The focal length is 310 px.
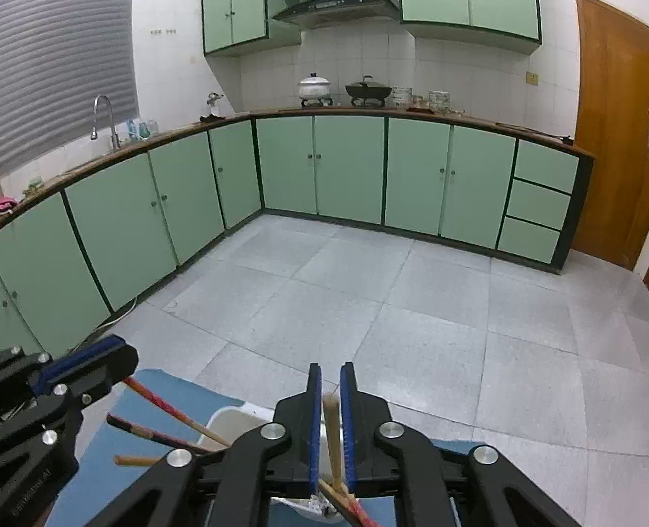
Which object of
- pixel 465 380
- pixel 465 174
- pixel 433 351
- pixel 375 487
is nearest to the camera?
pixel 375 487

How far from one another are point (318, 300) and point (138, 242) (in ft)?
3.221

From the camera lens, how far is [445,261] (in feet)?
5.468

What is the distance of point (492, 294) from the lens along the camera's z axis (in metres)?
1.398

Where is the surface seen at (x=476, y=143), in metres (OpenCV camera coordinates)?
(0.815, -0.672, 1.417)

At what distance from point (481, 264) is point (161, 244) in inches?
72.18

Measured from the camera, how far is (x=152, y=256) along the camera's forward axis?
147.3cm

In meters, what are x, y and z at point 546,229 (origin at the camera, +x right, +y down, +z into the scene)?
(1.284, -0.235, 1.426)

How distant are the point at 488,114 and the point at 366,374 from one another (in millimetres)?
1876

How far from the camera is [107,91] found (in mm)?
1354

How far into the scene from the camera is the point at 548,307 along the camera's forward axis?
126.8cm

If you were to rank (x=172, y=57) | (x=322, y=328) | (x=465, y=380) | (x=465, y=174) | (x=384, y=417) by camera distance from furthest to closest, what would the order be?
1. (x=172, y=57)
2. (x=465, y=174)
3. (x=322, y=328)
4. (x=465, y=380)
5. (x=384, y=417)

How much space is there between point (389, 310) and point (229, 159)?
4.570 ft

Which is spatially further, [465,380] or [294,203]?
[294,203]

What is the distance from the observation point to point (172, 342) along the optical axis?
120.3 centimetres

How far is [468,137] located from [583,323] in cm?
116.9

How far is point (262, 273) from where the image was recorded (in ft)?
5.370

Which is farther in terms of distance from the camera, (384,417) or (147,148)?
(147,148)

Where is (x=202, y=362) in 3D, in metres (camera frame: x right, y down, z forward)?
(-0.493, 0.387, 1.106)

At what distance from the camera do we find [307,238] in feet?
6.420

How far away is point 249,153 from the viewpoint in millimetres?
2032

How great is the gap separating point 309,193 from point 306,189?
0.038 meters
